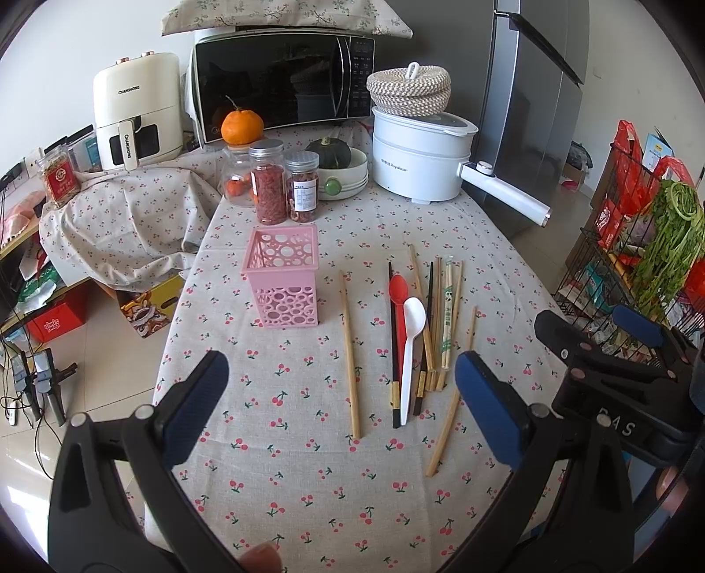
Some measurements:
[request] How far does the point at (407,470) lie from the point of view of this shot?
[reply] Roughly 20.2 cm.
[request] How much distance separates the camera from the point at (329,336)?
[reply] Roughly 31.8 cm.
[request] So how far away from us is the point at (440,176) in this picture?
[reply] Roughly 49.4 cm.
[request] I'd like the distance from the camera to the point at (364,504).
[reply] Roughly 17.8 cm.
[request] What is the distance between the camera and the point at (495,321)?
[reply] Roughly 33.2 cm.
[request] How far into the scene is the point at (556,243), counting from the camera?
[reply] Roughly 103.9 cm.
